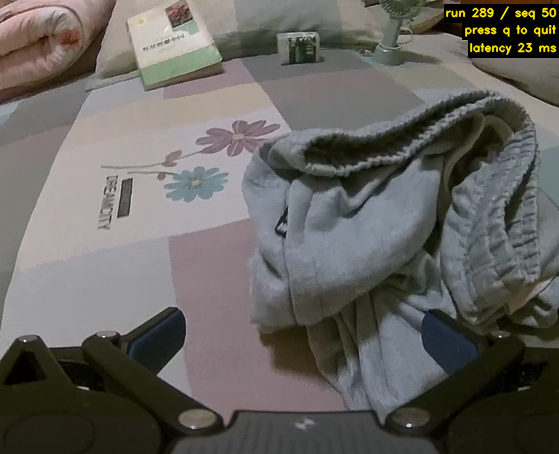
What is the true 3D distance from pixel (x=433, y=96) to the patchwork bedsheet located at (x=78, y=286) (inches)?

23.3in

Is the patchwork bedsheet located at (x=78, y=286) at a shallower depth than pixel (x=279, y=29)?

yes

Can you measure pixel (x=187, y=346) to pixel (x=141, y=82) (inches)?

23.6in

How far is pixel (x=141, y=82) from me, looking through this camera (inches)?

25.9in

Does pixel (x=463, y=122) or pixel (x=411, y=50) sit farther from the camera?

pixel (x=411, y=50)

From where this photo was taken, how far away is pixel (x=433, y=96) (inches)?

22.1in

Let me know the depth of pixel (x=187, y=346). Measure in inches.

9.5in

